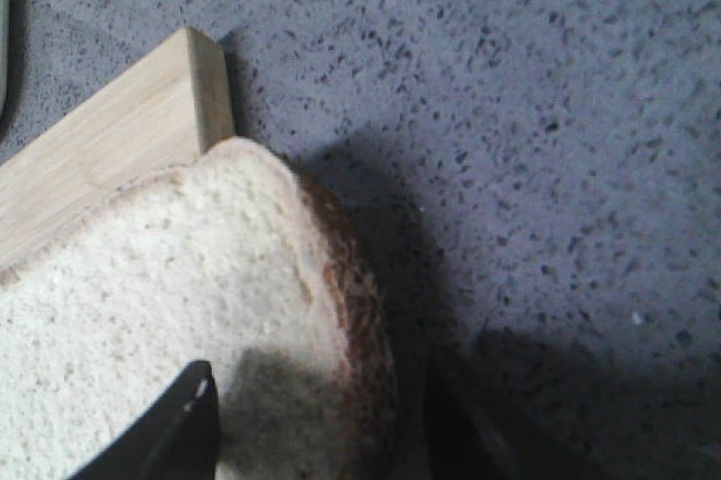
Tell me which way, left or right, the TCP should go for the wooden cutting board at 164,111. left
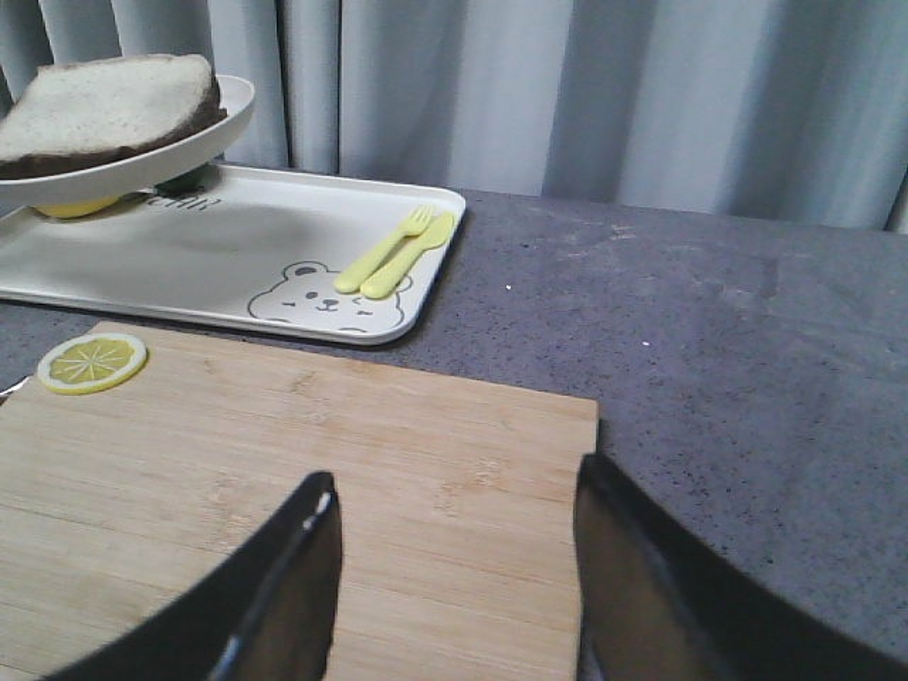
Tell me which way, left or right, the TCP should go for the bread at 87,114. left
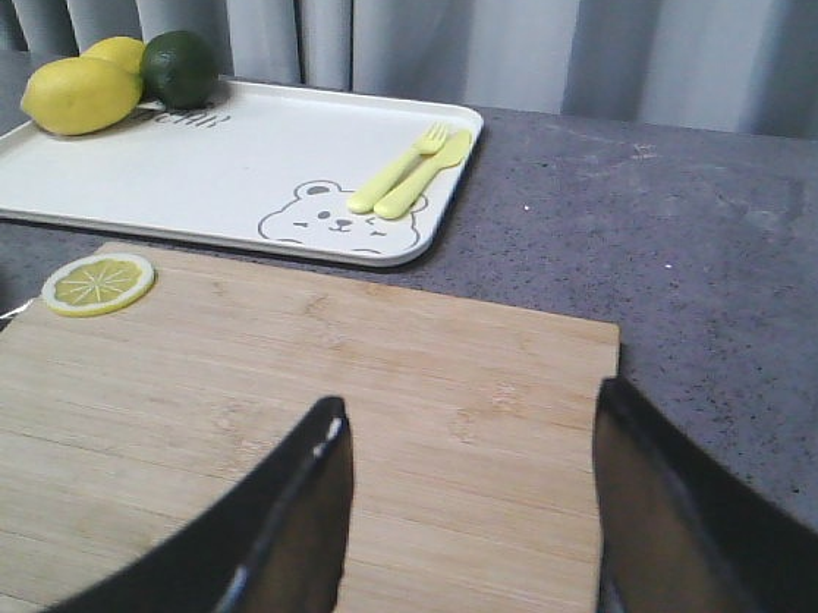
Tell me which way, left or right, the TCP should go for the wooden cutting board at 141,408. left
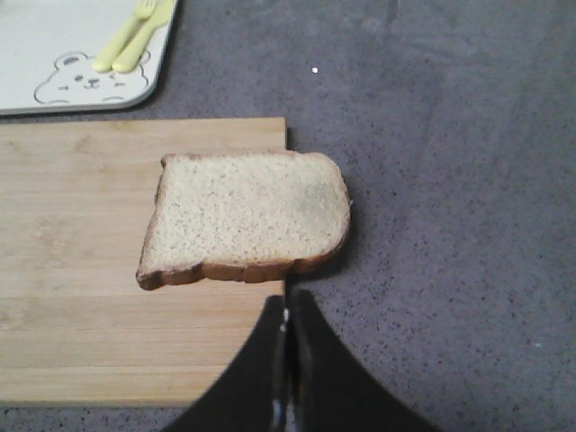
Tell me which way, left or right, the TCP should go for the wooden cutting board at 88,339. left
